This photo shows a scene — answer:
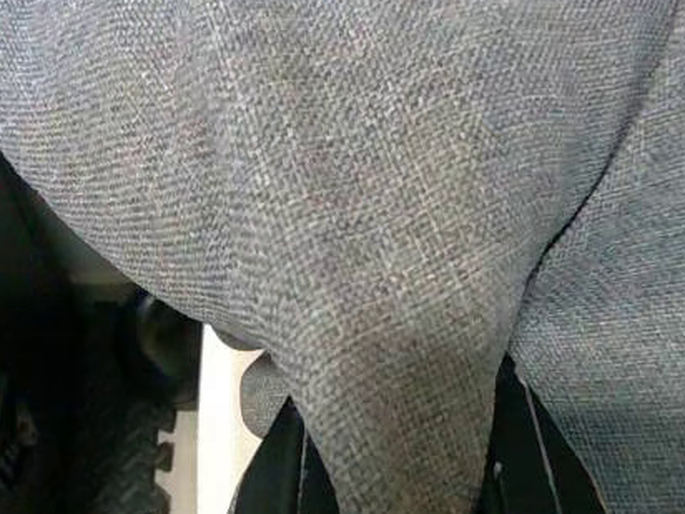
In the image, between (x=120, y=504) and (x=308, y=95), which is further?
(x=120, y=504)

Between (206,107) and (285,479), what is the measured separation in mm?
45

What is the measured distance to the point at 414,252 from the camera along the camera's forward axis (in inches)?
2.82

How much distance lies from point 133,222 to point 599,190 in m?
0.068

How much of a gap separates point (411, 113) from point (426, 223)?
1.4cm

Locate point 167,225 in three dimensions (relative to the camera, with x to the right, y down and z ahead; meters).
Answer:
(-0.022, -0.004, 0.087)

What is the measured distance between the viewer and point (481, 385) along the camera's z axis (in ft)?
0.234

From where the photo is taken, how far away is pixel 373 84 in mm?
80

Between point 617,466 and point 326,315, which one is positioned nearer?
point 326,315

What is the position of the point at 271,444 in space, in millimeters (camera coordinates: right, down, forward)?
(-8, 21, 74)

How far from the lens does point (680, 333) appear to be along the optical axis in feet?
0.332

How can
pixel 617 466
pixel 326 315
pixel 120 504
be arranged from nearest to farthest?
pixel 326 315, pixel 617 466, pixel 120 504

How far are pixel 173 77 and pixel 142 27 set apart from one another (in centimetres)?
1.2

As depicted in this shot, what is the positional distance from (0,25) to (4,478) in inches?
21.77

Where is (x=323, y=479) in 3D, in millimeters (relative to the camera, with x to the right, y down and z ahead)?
(-2, 23, 69)

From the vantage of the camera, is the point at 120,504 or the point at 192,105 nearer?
the point at 192,105

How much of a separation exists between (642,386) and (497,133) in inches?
1.85

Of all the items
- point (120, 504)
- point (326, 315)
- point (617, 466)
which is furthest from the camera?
point (120, 504)

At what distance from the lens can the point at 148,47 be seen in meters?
0.093

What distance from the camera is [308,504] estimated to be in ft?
0.218

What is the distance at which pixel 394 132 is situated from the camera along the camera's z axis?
7.8 centimetres

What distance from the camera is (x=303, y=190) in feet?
0.243

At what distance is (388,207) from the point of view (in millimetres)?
73
